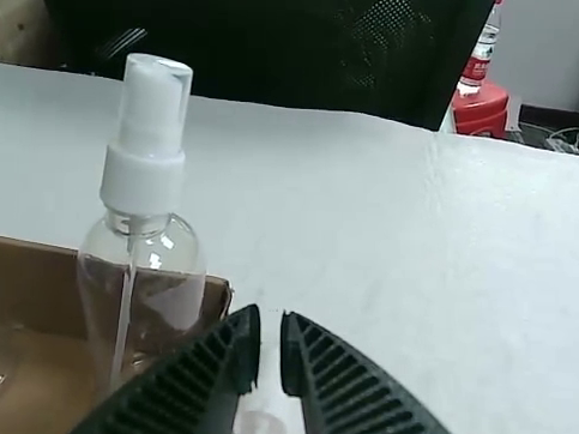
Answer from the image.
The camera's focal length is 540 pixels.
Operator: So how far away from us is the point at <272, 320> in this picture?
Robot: 27.1cm
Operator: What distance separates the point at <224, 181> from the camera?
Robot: 35.9cm
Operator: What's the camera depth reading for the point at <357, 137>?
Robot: 43.2cm
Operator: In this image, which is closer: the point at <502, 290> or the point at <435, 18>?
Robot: the point at <502, 290>
